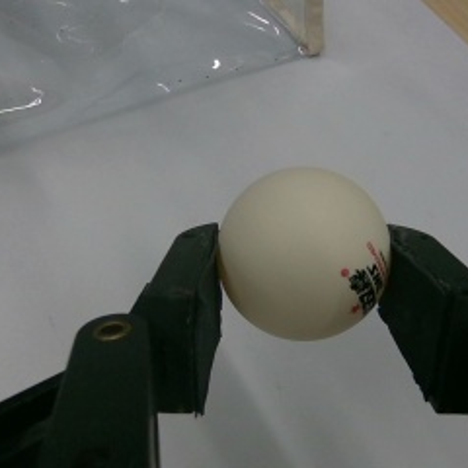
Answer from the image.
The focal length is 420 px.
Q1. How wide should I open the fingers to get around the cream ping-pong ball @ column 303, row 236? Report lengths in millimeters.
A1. Just about 34 millimeters.

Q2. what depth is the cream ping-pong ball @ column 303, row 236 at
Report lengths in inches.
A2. The cream ping-pong ball @ column 303, row 236 sits about 3.0 inches away.

